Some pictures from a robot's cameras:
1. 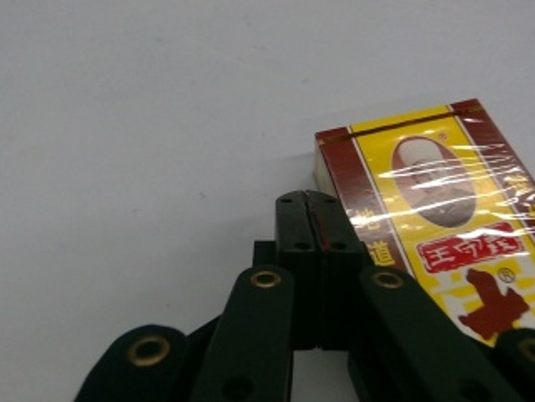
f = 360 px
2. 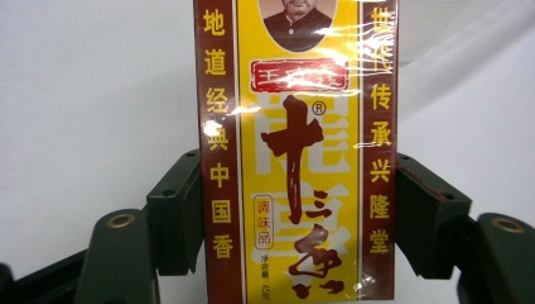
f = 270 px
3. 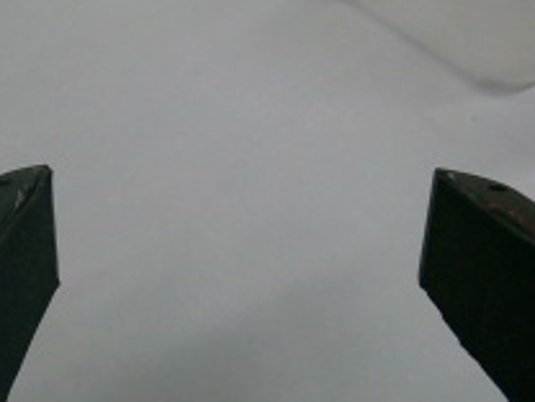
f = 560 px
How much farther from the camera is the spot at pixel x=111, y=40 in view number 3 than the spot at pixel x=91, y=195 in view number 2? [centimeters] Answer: 11.5 centimeters
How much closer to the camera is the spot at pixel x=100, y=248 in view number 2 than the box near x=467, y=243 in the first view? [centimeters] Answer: 4.7 centimeters
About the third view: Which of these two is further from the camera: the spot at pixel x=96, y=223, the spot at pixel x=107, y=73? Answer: the spot at pixel x=107, y=73
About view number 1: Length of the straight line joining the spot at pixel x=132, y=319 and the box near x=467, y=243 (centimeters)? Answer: approx. 10.7 centimeters
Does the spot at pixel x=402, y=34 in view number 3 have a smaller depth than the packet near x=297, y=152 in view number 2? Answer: no
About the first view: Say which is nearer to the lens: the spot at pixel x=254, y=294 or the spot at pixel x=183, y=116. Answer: the spot at pixel x=254, y=294
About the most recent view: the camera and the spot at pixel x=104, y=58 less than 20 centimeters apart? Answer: no
